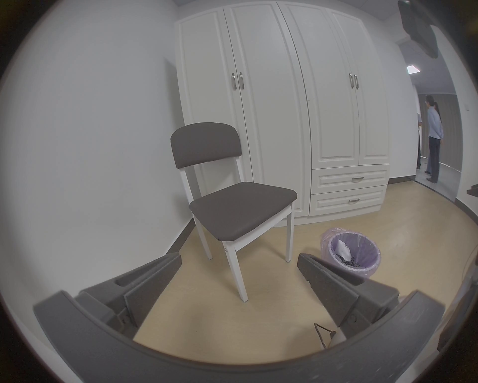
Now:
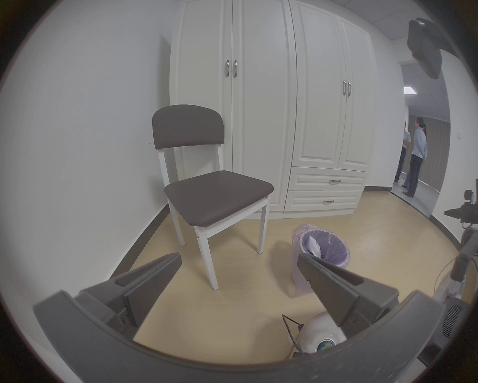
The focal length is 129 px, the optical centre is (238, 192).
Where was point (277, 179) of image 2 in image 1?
[299, 184]
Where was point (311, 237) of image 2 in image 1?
[340, 241]
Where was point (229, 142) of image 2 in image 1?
[246, 152]
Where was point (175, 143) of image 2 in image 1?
[194, 161]
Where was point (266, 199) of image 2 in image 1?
[290, 206]
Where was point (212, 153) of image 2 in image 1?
[232, 166]
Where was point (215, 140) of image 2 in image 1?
[233, 153]
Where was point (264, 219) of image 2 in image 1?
[290, 226]
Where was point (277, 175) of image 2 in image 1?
[299, 180]
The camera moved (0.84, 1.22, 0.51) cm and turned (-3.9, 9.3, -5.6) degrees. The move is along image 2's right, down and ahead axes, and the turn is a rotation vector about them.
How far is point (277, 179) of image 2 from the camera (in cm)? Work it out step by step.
In image 1: (299, 184)
Lens distortion: small
Corrected for the turn = (299, 184) rotated by (3.9, -9.3, 5.6) degrees = (276, 181)
Shift in y = 181 - 179 = 2 px, too small to triangulate
Estimated depth ≈ 88.0 cm
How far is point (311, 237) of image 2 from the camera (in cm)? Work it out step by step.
In image 1: (340, 241)
Lens distortion: too large to triangulate
Estimated depth ≈ 53.2 cm
